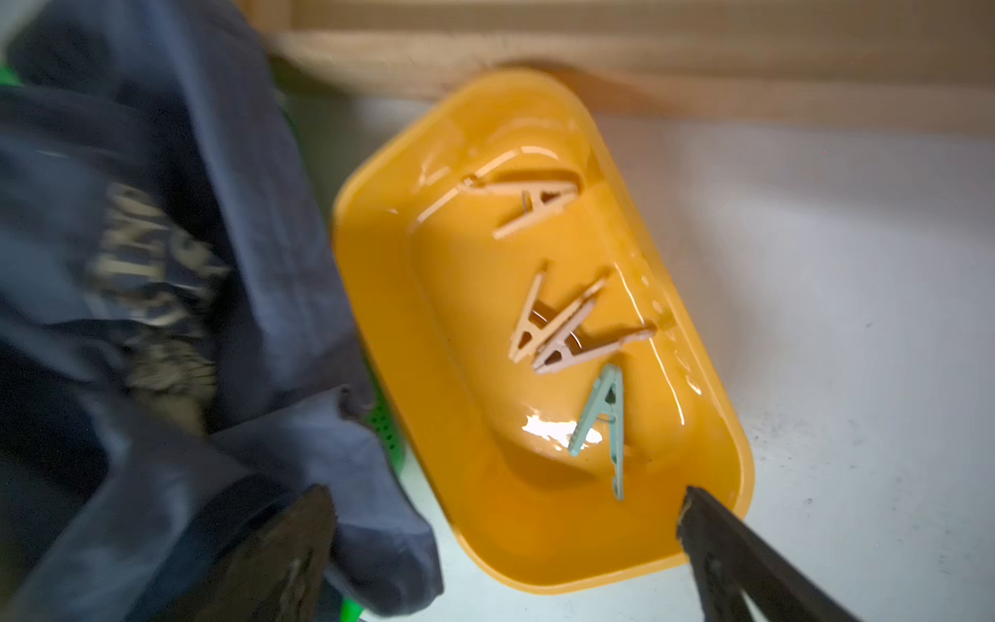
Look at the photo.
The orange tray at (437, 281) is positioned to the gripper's left.
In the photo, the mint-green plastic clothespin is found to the right of the gripper.
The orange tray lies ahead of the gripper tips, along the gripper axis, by 17cm.
